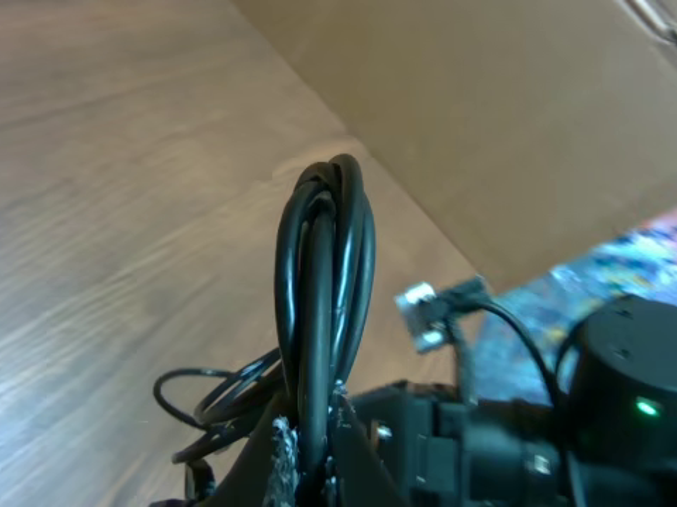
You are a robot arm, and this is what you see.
Is point (47, 176) nearer the camera than point (581, 37) is? Return JSON.
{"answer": true}

Point (566, 448) nearer to the lens than point (488, 268)? Return JSON.
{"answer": true}

Determine whether point (547, 144) is positioned farther from the camera than point (76, 330). Return JSON.
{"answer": true}

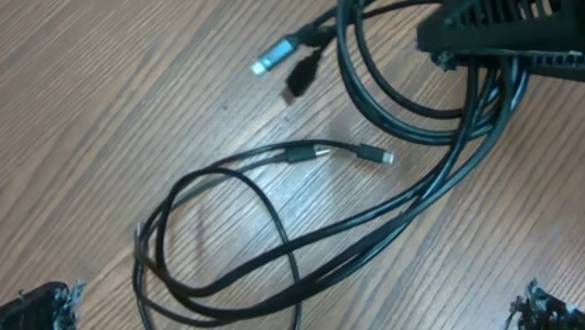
Is point (468, 124) nearer the camera than point (267, 33) is? Return JSON.
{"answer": true}

